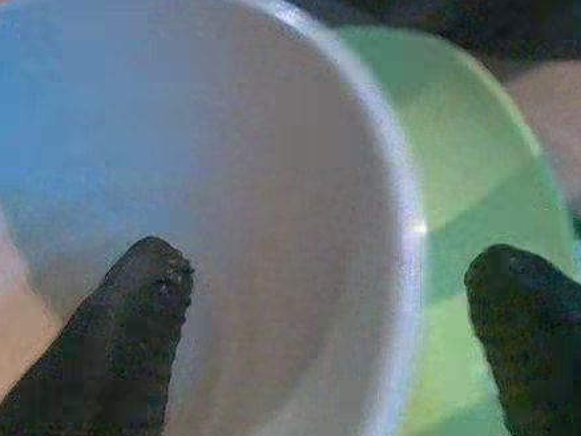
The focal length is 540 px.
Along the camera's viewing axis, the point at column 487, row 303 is 9.5 centimeters out.
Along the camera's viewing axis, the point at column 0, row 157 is 14.7 centimeters out.
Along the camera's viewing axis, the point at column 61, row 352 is 6.8 centimeters out.
